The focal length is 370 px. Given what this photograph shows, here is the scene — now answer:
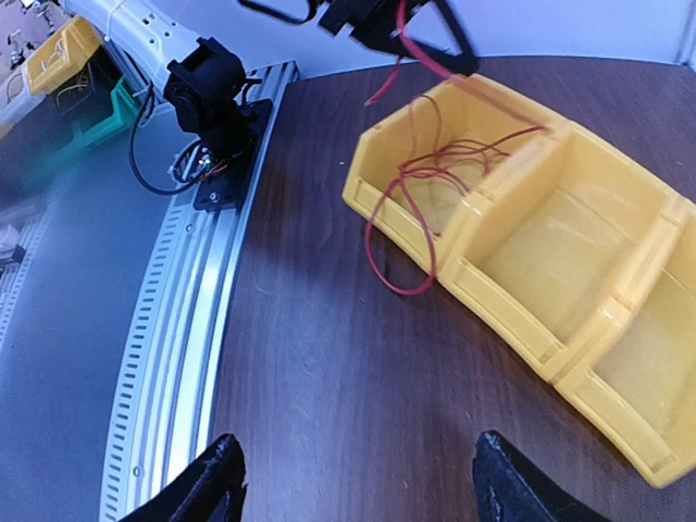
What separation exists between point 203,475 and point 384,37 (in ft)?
0.804

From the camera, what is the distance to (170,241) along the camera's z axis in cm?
40.5

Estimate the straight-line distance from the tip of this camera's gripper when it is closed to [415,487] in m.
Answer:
0.183

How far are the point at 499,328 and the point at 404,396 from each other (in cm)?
8.9

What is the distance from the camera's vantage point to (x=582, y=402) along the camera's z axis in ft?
0.658

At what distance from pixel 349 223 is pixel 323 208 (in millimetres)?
37

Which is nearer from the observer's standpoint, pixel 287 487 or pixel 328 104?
pixel 287 487

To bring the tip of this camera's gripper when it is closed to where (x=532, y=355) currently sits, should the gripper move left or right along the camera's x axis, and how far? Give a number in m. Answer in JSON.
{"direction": "right", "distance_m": 0.121}

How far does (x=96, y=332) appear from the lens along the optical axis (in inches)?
14.27

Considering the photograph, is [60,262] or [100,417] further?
[60,262]

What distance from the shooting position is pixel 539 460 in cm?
21.9

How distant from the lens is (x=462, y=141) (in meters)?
0.373

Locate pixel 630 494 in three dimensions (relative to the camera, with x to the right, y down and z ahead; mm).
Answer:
(208, 177, 182)

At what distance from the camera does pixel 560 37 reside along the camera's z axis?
1.516ft

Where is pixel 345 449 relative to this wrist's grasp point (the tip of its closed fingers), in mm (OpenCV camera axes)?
(-8, 91, 164)

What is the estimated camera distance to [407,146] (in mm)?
336

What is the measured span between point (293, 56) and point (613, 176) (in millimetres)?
520

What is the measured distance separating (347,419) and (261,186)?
27.7 centimetres

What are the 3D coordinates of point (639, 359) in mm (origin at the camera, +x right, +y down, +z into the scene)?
(233, 82, 229)

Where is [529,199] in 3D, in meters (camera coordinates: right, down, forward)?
(0.150, -0.050, 0.288)

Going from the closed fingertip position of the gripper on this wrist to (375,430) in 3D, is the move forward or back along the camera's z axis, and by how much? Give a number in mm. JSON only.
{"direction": "forward", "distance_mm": 167}

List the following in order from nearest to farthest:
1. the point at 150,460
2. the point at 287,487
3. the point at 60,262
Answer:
the point at 287,487, the point at 150,460, the point at 60,262

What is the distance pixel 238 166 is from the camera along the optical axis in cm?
43.2

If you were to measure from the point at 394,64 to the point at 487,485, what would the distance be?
54.4cm

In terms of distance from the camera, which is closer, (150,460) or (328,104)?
(150,460)

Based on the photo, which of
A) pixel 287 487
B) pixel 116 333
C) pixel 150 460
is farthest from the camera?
pixel 116 333

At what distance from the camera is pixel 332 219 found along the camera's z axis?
0.369m
